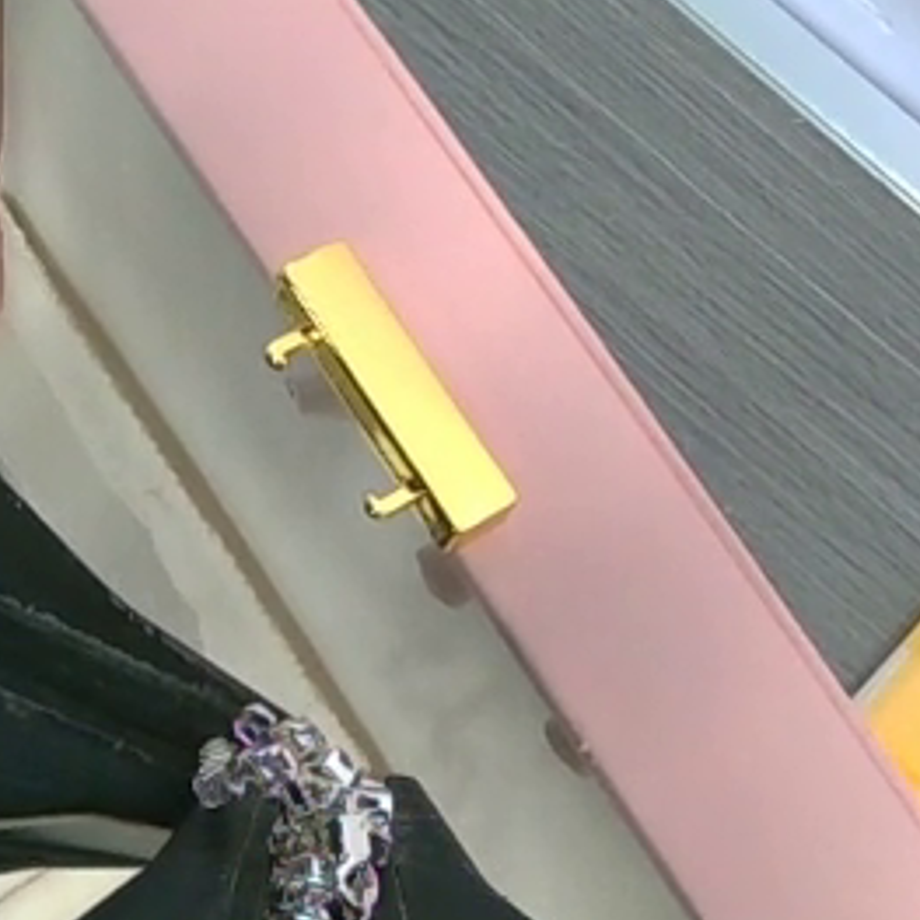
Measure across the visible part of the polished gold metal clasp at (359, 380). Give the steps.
True size ~ 3.2 cm
Edges: (283, 268), (468, 540)
Size in the image = sqrt((468 - 283)**2 + (540 - 268)**2) = 329 px
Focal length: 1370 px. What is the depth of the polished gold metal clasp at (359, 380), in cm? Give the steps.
Depth = focal length * true size / size in the image = 1370 * 3.2 / 329 = 13.3 cm
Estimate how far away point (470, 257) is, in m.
0.14
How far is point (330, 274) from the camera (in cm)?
13.4
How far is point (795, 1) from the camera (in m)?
0.43
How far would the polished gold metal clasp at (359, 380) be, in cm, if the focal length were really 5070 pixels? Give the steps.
Depth = focal length * true size / size in the image = 5070 * 3.2 / 329 = 49.3 cm
